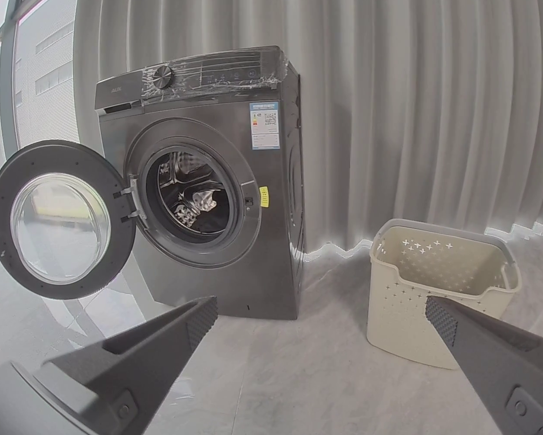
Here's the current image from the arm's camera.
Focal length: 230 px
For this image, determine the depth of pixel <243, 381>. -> 60.2 centimetres
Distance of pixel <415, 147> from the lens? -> 83.4 centimetres
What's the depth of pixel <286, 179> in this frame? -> 55.7 centimetres
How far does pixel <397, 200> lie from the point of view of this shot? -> 93.5 centimetres
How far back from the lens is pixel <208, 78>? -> 47.0 centimetres
